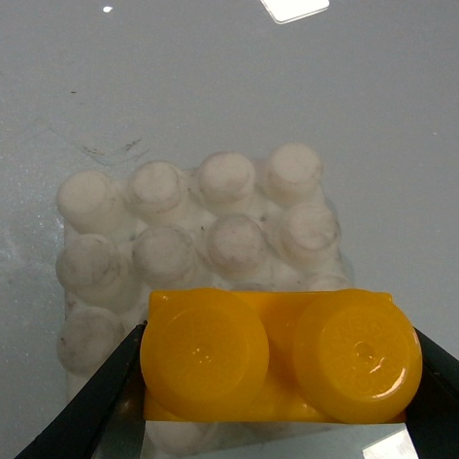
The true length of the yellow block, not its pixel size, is 5.4 cm.
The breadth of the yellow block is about 2.7 cm.
